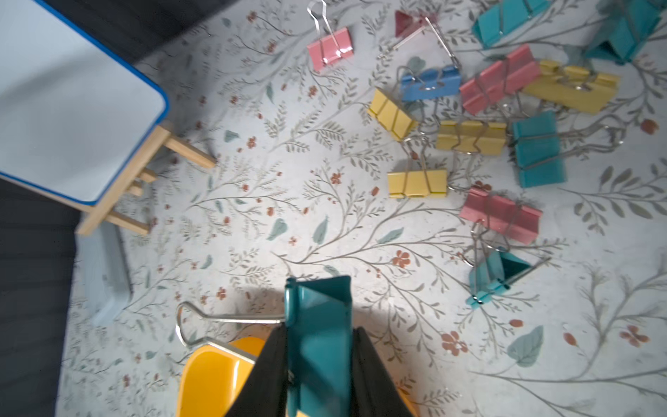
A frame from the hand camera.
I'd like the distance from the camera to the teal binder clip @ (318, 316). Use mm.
I'd estimate 81 mm.
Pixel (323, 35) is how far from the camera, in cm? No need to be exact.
About 30 cm.
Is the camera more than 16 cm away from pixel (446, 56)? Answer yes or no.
yes
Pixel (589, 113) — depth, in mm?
Maybe 194 mm.
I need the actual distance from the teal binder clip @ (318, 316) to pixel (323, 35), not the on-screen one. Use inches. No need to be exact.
About 13 in apart.
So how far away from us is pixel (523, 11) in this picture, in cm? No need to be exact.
I'd estimate 21 cm.
